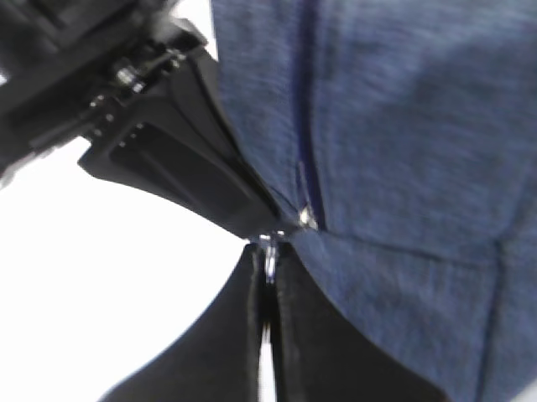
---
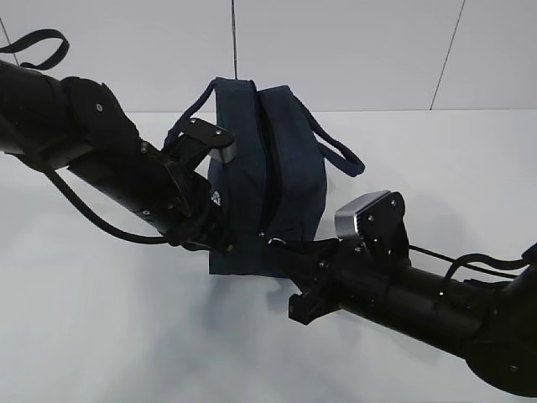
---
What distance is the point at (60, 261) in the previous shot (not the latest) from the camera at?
Approx. 35.1cm.

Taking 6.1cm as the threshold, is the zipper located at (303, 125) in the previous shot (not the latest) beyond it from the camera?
Yes.

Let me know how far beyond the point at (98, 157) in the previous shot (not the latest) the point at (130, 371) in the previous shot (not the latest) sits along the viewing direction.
Approx. 8.9cm.

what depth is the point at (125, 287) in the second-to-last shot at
Approx. 29.9cm.

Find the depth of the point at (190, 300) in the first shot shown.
Approx. 27.0cm.

